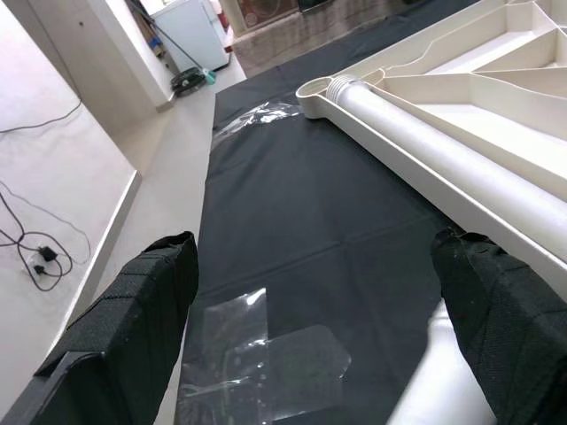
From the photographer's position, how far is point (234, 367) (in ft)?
0.828

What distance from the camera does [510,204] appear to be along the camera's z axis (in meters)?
0.219

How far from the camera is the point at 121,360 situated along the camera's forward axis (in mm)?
62

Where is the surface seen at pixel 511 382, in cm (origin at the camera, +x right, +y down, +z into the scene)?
(4.4, 3.4, 7.0)

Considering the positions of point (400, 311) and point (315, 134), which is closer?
point (400, 311)

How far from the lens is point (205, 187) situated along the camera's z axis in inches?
18.49

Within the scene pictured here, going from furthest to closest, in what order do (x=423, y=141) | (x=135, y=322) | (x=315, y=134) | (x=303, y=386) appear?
1. (x=315, y=134)
2. (x=423, y=141)
3. (x=303, y=386)
4. (x=135, y=322)

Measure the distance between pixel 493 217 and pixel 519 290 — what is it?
0.176 meters

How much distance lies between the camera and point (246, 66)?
116.3cm

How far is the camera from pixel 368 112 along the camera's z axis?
0.369 m

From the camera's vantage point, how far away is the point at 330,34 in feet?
3.714

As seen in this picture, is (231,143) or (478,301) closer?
(478,301)

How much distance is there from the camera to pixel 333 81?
457 millimetres

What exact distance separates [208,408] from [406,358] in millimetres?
132

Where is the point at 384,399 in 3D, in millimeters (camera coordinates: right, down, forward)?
(56, 107, 200)

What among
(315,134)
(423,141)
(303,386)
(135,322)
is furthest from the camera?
(315,134)

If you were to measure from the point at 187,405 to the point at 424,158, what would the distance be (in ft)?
0.832

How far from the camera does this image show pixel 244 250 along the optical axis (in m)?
0.345

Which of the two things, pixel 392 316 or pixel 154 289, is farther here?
pixel 392 316

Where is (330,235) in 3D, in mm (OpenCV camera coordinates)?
(40, 24, 316)

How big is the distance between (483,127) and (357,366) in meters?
0.247

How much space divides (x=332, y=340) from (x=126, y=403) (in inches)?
7.60

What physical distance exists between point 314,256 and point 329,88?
246 millimetres
